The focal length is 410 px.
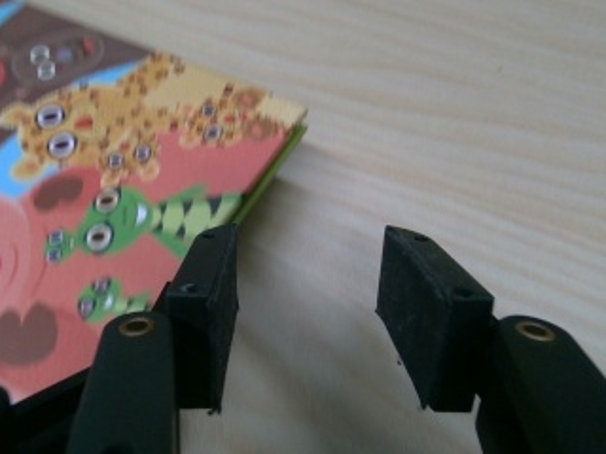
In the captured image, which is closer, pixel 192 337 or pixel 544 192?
pixel 192 337

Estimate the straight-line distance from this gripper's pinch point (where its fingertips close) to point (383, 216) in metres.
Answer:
0.04

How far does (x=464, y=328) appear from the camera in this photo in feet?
0.23

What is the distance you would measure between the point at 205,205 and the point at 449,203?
0.275ft

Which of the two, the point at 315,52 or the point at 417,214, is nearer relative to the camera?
the point at 417,214

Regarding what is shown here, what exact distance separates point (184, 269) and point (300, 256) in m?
0.06

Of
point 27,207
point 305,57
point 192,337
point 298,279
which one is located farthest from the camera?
point 305,57

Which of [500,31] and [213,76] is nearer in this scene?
[213,76]

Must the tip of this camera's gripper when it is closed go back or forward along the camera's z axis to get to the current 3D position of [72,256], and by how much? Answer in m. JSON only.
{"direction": "back", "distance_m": 0.021}

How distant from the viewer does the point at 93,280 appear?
8.9cm

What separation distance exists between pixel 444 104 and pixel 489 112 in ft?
0.05

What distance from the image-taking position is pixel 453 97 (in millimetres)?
164

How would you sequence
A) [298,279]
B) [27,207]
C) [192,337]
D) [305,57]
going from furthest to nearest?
[305,57]
[298,279]
[27,207]
[192,337]

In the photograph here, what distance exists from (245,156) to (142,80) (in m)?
0.04

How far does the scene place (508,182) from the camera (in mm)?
144

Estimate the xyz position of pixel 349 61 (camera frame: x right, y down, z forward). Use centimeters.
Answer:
(1.9, -6.9, 17.3)

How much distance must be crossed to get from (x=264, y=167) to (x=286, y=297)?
0.128ft

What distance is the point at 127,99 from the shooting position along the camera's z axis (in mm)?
118

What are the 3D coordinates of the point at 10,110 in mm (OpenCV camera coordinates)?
(-86, -34, 113)

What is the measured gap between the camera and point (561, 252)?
132 millimetres

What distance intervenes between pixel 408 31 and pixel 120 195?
0.475ft

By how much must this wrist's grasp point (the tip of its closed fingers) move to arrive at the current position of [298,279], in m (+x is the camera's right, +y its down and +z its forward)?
(-0.001, 0.009, 0.012)

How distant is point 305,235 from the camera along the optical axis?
132 millimetres

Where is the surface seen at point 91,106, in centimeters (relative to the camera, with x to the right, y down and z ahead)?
(-6.2, -3.5, 11.6)

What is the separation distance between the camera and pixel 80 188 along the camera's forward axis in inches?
3.99

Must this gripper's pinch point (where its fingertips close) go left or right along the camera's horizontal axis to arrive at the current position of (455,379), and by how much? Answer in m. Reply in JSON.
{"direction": "right", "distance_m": 0.027}

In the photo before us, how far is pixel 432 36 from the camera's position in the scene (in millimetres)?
181
